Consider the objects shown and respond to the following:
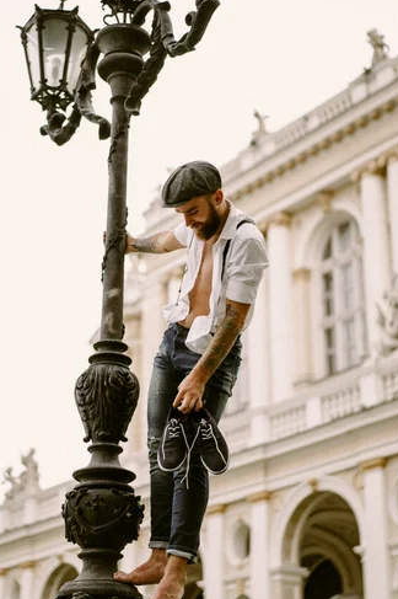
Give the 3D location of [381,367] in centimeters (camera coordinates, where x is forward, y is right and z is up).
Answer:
(2069, 348, -129)

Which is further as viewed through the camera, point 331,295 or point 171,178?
point 331,295

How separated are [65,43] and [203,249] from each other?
2927 mm

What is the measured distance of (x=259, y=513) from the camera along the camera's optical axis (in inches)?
886

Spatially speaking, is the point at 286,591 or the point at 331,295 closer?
the point at 286,591

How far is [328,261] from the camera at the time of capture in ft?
89.6

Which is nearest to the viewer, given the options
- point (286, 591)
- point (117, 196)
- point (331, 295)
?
point (117, 196)

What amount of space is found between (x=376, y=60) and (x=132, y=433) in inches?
493

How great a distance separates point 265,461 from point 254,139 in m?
10.3

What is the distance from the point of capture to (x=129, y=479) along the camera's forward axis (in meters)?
4.85

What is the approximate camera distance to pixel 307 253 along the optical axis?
1086 inches

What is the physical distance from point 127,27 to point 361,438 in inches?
618

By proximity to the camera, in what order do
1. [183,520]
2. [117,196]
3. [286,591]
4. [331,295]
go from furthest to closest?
[331,295], [286,591], [117,196], [183,520]

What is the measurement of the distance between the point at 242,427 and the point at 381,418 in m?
5.09

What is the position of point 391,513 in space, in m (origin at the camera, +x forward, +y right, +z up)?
(19.60, 3.47, -3.85)

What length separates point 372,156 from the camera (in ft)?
84.5

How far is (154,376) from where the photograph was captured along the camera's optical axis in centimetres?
441

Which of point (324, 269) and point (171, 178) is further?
point (324, 269)

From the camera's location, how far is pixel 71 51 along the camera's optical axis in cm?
681

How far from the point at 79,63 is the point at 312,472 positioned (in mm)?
15833

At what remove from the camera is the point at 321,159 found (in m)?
27.2

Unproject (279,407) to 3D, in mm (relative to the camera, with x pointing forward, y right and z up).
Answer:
(23197, 1721, -2313)

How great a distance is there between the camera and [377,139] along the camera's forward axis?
1013 inches
